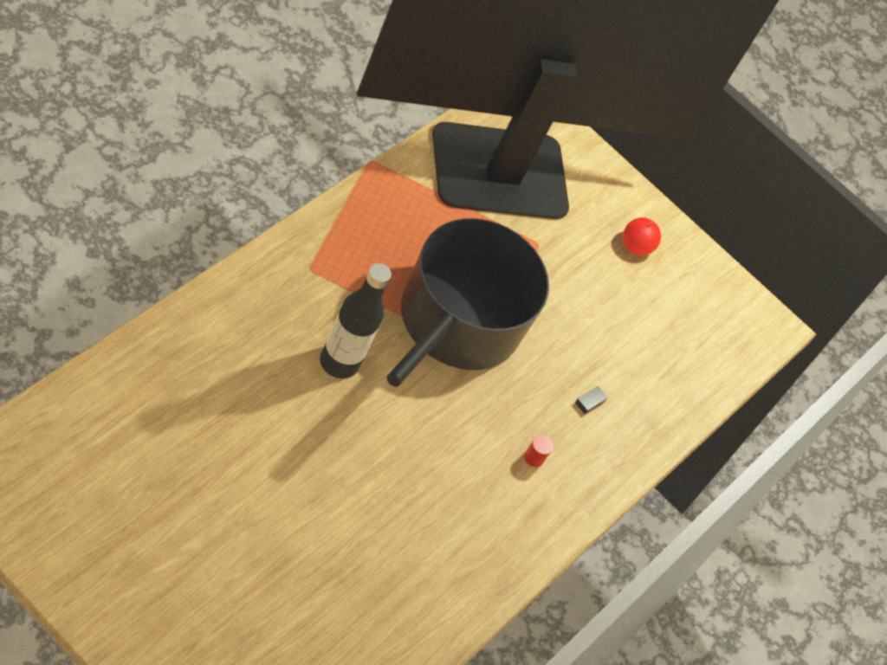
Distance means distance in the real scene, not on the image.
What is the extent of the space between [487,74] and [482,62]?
27 millimetres

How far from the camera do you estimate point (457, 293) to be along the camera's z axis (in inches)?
110.50

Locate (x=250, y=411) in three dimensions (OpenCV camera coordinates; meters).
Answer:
(-0.272, 0.112, 2.593)

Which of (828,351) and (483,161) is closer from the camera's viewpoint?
(483,161)

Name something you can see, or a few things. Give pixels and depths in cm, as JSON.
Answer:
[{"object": "monitor", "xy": [553, 80], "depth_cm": 274.4}, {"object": "cylinder", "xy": [538, 451], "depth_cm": 264.9}]

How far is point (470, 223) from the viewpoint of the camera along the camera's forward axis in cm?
275.7

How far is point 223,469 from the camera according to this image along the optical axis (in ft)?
8.300

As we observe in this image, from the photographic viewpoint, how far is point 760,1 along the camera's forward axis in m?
2.671

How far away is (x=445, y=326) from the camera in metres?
2.624

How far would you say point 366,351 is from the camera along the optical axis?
2638 millimetres

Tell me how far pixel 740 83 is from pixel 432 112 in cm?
82.6

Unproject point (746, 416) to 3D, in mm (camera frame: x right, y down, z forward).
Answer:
(566, 158, 3437)

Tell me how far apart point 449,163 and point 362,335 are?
1.549 feet

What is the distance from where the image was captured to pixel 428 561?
2.545 m

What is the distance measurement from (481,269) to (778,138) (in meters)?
0.574

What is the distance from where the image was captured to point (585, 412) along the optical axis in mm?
2756

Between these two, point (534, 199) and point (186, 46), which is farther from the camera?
point (186, 46)

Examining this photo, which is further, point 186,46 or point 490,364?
point 186,46
